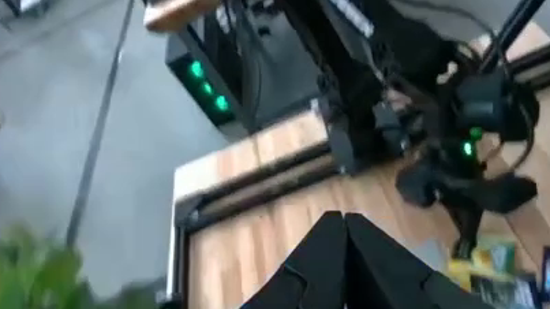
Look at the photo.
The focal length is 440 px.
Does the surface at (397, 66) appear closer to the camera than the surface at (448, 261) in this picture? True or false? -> true
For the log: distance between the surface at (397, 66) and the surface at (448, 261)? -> 27.8 centimeters
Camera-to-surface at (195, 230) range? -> 82.4 centimeters
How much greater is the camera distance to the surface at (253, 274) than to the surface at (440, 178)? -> 20.2 centimeters
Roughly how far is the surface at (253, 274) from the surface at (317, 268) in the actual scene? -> 65.7 centimeters
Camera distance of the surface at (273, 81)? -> 246.2 centimeters
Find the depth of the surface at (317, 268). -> 7.4 centimeters
